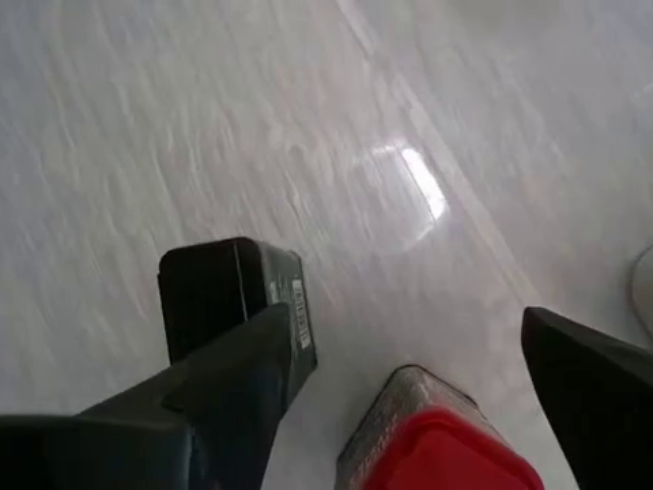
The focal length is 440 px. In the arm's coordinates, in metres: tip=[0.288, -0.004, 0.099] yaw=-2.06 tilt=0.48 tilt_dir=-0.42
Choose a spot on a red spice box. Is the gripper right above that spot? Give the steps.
Red spice box: at (438, 443)
Going straight down, the gripper lands at: (395, 312)
Gap right in the picture ≈ 0.009 m
Gap up in the picture ≈ -0.035 m
Picture right, in the arm's axes = (cos(yaw), sin(yaw)) = (cos(-2.06), sin(-2.06)) = (-0.470, -0.883)
Picture up, in the arm's axes = (-sin(yaw), cos(yaw)) = (0.883, -0.470)
Move = gap right × picture right + gap up × picture up = 0.009 × (-0.470, -0.883) + (-0.035) × (0.883, -0.470) = (-0.035, 0.009) m
Target = tip + move = (0.288, -0.004) + (-0.035, 0.009) = (0.253, 0.005) m
Distance to move = √((-0.035)² + 0.009²) = 0.036 m
Lined up (within 0.02 m)? 0.036 ≥ 0.02, so no
